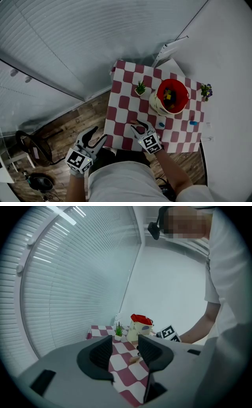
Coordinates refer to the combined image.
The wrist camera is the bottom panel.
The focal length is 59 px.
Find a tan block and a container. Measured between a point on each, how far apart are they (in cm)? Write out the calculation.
Tan block: at (134, 359), depth ≈ 25.1 cm
Container: at (140, 326), depth ≈ 38.9 cm
Gap across the image ≈ 15.4 cm
Depth gap = 38.9 - 25.1 = 13.8 cm
Distance = √(gap across the image² + depth gap²) = √(15.4² + 13.8²) = 20.7 cm
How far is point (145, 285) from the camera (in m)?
0.92
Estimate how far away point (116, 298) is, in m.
0.84
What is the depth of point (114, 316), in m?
0.92
